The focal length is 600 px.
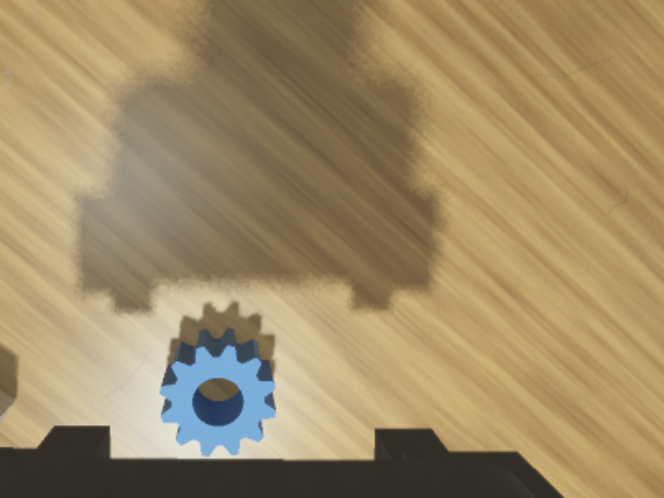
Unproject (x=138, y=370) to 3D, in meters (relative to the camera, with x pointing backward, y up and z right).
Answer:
(-0.192, -0.041, -0.065)

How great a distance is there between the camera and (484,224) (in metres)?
0.205

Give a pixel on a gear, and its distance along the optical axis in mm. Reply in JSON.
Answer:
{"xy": [211, 413], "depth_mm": 187}

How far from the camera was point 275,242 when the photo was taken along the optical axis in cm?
19.4

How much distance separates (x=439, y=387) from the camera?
0.210 meters

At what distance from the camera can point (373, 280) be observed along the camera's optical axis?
201 millimetres

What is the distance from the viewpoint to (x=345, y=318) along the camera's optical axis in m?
0.201

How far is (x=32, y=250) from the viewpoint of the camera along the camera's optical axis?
18.0cm

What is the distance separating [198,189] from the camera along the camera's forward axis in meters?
0.187

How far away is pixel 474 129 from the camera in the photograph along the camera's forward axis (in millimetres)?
200

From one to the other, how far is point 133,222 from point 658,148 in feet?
0.557

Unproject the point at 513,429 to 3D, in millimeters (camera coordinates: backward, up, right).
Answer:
(-217, -63, 61)
